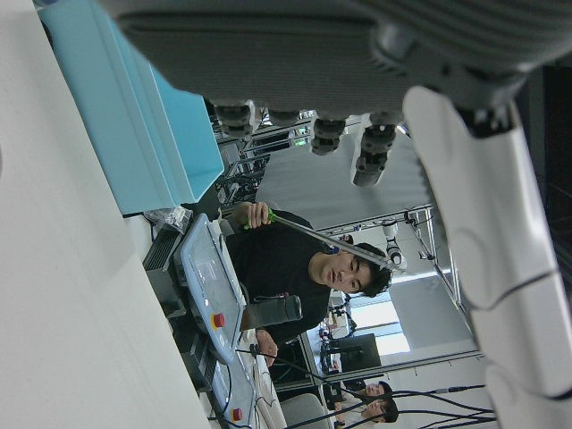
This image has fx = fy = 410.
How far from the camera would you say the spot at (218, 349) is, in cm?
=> 83.0
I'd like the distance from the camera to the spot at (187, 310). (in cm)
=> 77.1
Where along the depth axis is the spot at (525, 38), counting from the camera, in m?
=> 0.063
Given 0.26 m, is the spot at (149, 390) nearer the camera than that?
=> nope
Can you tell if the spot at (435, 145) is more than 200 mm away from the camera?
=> nope
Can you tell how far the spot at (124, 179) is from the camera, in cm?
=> 58.9
